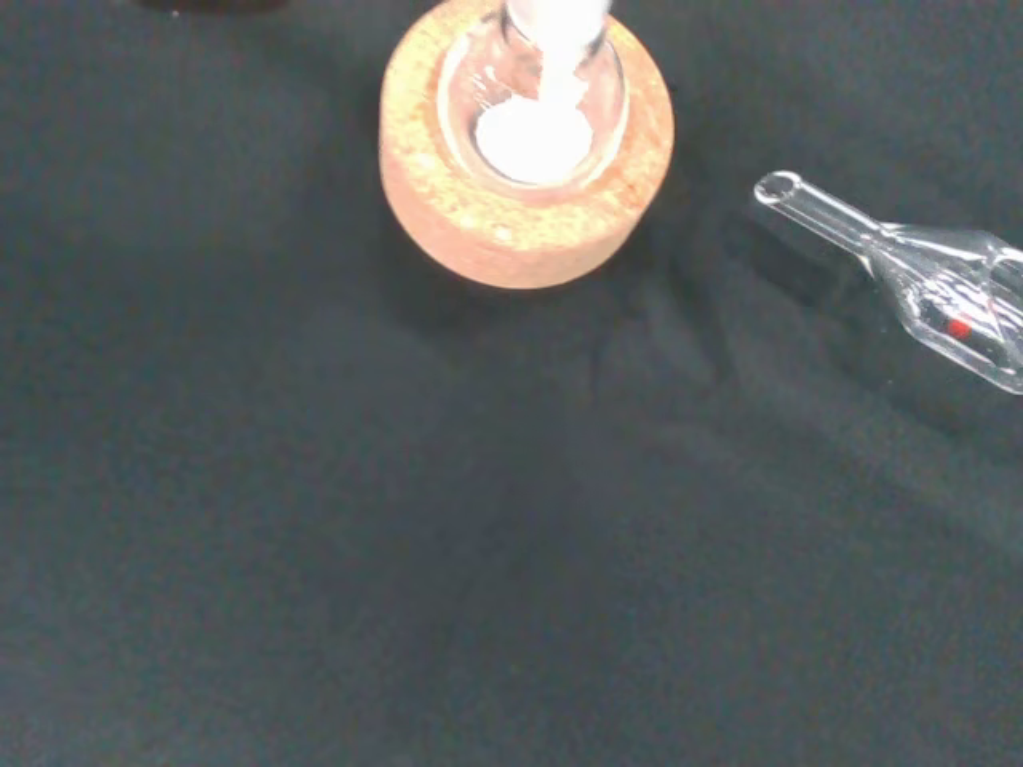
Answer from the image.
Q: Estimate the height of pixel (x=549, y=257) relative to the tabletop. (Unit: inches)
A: roughly 0.9 in
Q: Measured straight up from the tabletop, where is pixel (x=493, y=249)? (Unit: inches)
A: roughly 0.9 in
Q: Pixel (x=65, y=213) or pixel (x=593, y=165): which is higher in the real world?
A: pixel (x=593, y=165)
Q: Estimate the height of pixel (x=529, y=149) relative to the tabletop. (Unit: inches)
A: roughly 1.2 in
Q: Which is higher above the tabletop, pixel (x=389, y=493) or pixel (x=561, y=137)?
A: pixel (x=561, y=137)
